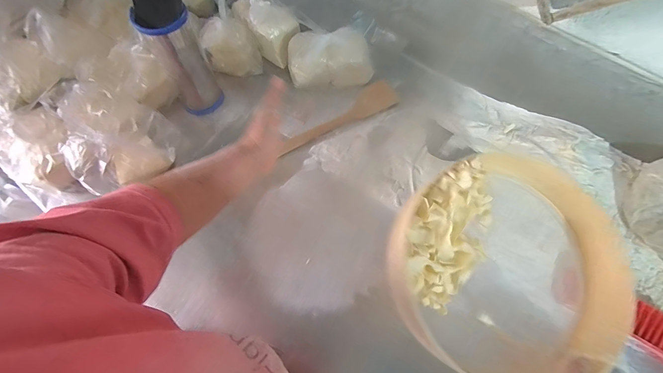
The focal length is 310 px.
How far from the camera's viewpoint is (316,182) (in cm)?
65.2

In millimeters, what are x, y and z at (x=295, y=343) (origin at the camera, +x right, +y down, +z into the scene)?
(-57, 250, 499)

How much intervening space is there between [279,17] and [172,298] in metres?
0.62

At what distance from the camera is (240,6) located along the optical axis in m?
0.74

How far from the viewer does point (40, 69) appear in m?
0.67

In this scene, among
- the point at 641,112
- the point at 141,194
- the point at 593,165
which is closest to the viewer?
the point at 141,194

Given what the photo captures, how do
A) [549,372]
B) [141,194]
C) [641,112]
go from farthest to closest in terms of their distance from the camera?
[641,112], [549,372], [141,194]

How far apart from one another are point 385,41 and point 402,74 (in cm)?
9.5

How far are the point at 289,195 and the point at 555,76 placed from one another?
23.15 inches

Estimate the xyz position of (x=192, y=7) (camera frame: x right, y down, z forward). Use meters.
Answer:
(-0.371, -0.477, 0.834)

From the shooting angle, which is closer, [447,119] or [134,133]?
[134,133]

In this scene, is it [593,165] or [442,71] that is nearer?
[593,165]

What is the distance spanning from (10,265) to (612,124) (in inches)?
35.23

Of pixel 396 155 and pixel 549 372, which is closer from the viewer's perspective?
pixel 549 372

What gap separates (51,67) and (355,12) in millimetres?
692

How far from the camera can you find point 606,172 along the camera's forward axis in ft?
2.04

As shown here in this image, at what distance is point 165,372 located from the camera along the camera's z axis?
211 millimetres

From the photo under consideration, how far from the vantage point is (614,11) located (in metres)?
0.50

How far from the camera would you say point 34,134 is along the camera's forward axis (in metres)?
0.59

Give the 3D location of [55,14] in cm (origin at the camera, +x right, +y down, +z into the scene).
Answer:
(-64.5, -40.3, 73.3)

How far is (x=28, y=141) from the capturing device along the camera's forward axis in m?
0.59

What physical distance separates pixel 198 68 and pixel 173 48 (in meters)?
0.06

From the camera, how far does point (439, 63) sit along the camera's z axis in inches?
29.79
